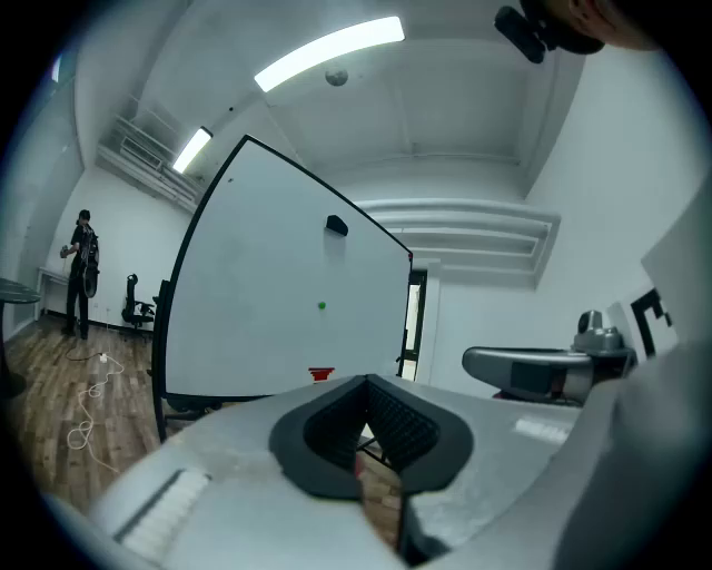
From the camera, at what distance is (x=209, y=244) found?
40.3cm

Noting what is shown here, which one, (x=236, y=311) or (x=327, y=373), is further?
(x=327, y=373)

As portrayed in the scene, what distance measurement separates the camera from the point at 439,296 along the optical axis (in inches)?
54.10

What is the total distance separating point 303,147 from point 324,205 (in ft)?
6.946

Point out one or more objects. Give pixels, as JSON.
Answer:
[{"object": "long light", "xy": [327, 51]}]

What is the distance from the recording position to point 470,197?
1.374 m

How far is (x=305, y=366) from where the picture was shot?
615mm

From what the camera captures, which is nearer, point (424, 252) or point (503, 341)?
point (503, 341)

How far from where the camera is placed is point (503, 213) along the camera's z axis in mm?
911

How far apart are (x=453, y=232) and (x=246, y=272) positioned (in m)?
1.469

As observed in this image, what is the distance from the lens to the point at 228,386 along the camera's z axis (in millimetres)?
412

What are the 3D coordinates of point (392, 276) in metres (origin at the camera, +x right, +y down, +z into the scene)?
(0.211, -0.063, 1.054)

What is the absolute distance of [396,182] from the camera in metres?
1.726

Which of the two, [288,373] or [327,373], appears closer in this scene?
[288,373]

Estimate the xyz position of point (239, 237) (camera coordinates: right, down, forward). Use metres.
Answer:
(-0.388, -0.159, 0.468)

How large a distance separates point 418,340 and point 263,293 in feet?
4.755

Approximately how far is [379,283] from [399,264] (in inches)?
10.36

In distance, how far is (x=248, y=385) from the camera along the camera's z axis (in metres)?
0.458
